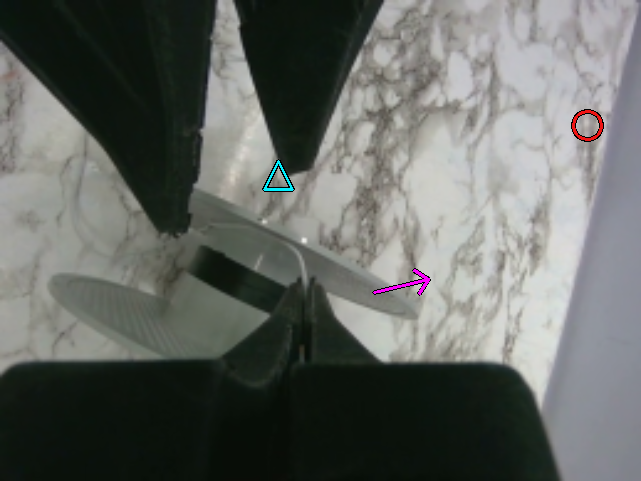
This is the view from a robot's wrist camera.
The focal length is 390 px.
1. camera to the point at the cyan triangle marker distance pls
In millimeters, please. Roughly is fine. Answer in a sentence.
The point at the cyan triangle marker sits 358 millimeters from the camera.
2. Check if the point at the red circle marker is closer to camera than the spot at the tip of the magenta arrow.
No
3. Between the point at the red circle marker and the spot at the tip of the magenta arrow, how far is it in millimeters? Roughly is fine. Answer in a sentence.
The distance of the spot at the tip of the magenta arrow from the point at the red circle marker is about 323 millimeters.
